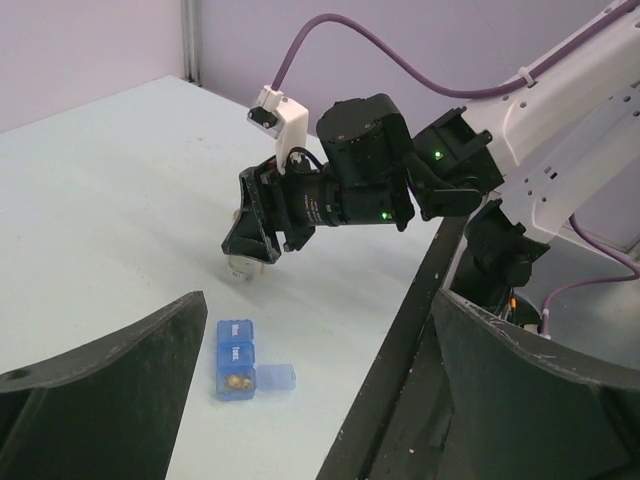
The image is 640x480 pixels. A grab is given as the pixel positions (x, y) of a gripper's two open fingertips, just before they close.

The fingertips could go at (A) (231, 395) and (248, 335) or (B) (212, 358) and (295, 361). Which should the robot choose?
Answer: B

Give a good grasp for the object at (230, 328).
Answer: [[206, 371], [272, 356]]

